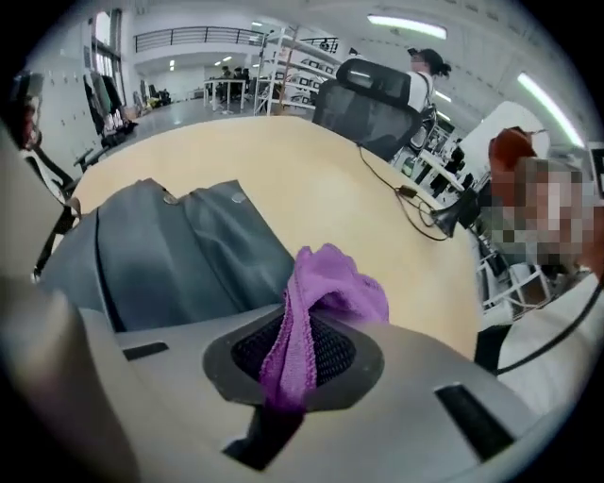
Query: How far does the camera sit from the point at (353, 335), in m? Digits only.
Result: 0.065
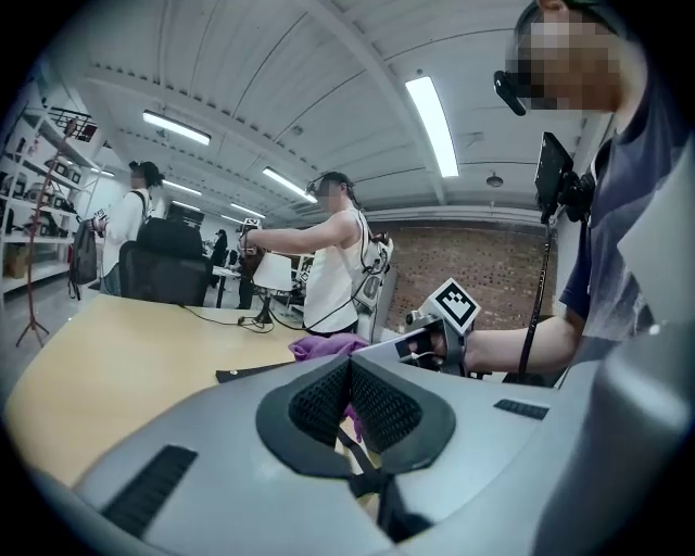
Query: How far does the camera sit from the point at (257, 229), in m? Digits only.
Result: 0.665
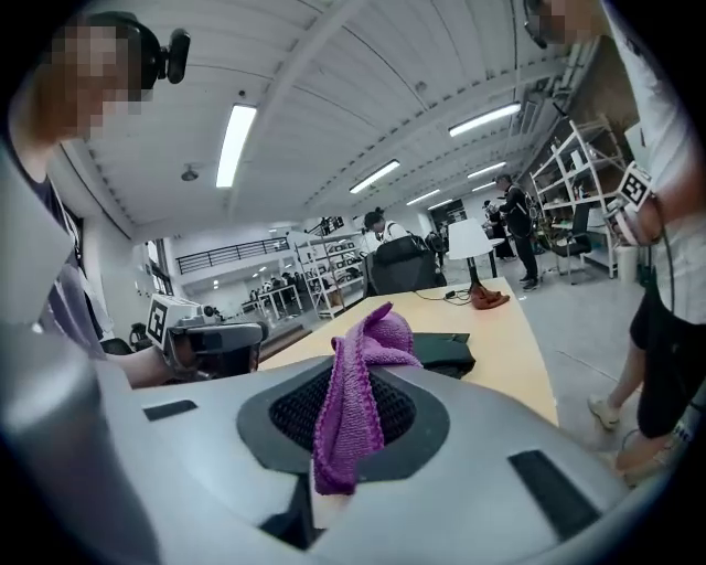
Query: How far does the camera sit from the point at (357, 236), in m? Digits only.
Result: 4.738
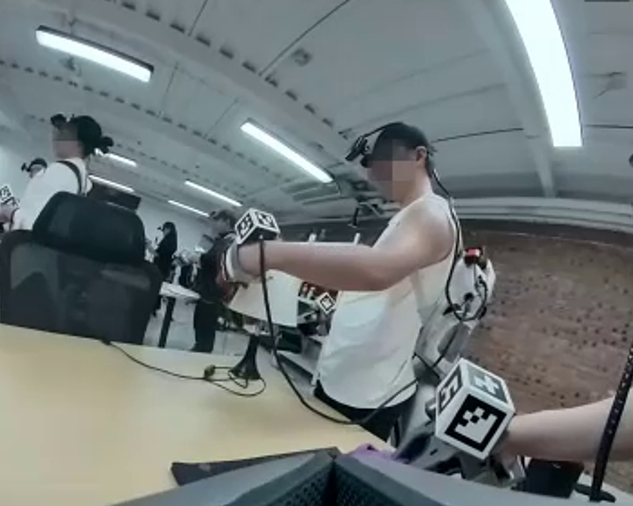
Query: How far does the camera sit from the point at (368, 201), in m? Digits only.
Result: 4.028
